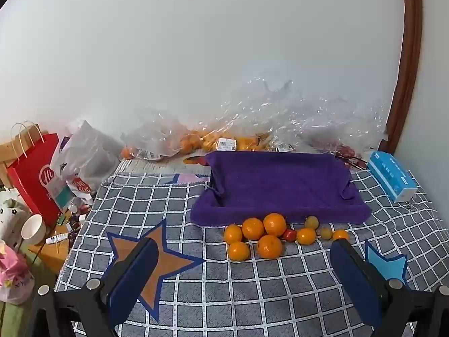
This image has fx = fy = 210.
### to bring the large orange at pixel [274, 222] to the white barcode label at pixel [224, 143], closer to camera or farther from camera? Return JSON.
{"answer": "farther"}

### Is the purple terry towel at pixel [252, 184] a place that the round orange fruit at pixel [268, 246] reaches by moving closer to the camera or farther from the camera? Return JSON.
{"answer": "farther"}

### To land on the white barcode label, should the round orange fruit at pixel [268, 246] move up or down on screen? Return JSON.
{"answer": "up"}

### If the fingers spread to 0.068 metres, is the round orange fruit at pixel [268, 246] too wide for them? Return JSON.
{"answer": false}

